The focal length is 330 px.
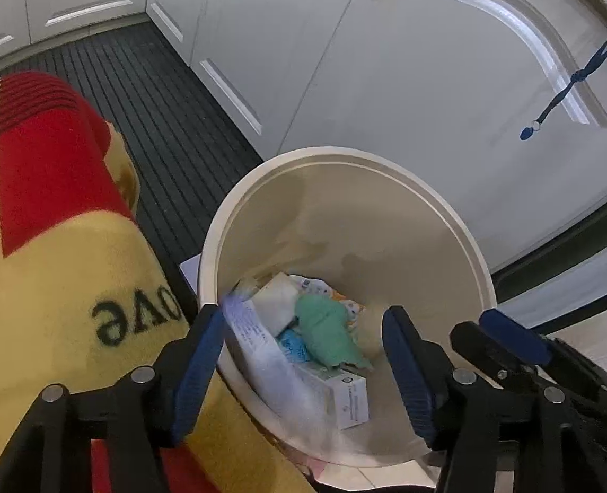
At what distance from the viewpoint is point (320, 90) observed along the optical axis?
1.719ft

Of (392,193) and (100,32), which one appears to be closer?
(392,193)

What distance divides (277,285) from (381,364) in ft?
0.554

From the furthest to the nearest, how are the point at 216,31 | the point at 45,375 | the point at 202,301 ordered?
the point at 216,31, the point at 202,301, the point at 45,375

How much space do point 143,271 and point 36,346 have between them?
5.8cm

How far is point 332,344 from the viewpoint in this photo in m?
0.345

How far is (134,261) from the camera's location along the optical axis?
0.127 metres

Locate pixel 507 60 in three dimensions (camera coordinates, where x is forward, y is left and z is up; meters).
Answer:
(0.276, -0.236, 0.212)

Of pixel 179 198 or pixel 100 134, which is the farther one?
pixel 179 198

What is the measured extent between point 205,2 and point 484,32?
694 millimetres

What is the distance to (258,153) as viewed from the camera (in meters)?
0.759

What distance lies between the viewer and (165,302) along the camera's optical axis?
0.129 m

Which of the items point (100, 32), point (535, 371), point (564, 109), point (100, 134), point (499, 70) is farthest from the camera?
point (100, 32)

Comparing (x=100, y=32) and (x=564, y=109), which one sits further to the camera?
(x=100, y=32)

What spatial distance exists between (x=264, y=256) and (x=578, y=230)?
40.8cm

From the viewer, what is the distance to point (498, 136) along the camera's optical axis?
1.099 ft

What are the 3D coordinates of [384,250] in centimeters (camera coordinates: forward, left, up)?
(38.1, -9.6, -0.5)

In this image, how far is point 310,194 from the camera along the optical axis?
31.9 centimetres

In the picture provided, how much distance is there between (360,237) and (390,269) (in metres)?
0.057

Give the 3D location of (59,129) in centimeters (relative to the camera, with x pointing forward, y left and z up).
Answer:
(13.2, 13.3, 6.2)

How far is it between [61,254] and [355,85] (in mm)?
474

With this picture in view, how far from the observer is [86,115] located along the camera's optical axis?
0.532 ft

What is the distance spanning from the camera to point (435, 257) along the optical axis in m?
0.331
